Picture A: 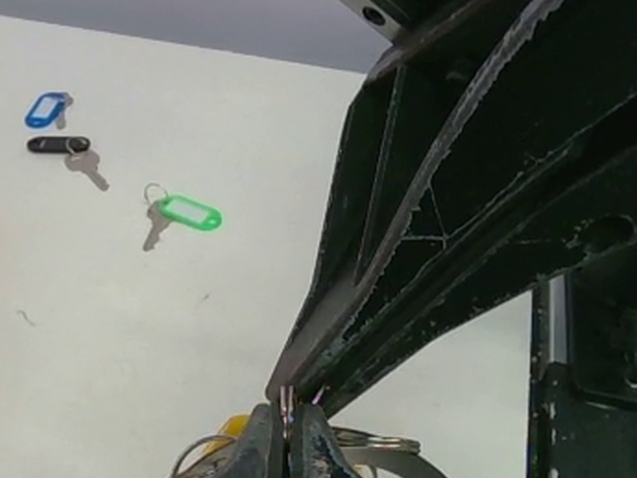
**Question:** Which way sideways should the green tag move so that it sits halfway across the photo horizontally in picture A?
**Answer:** right

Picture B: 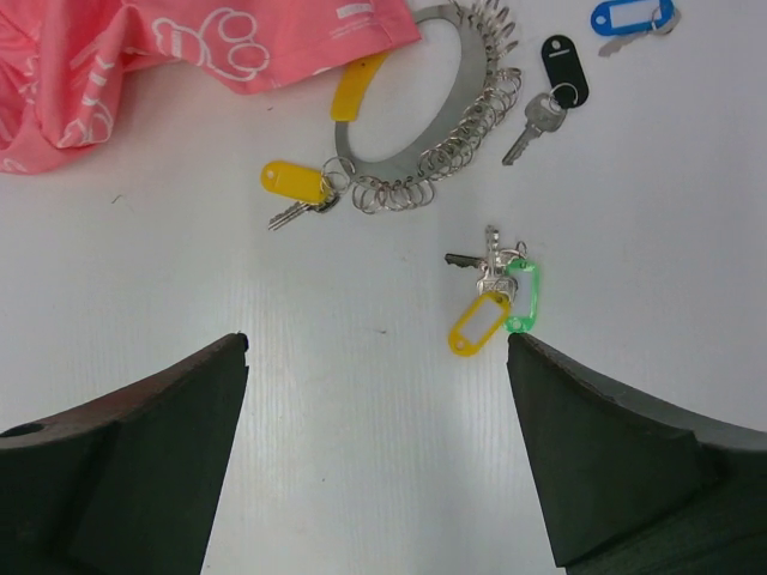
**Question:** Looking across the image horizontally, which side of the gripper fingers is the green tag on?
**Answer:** right

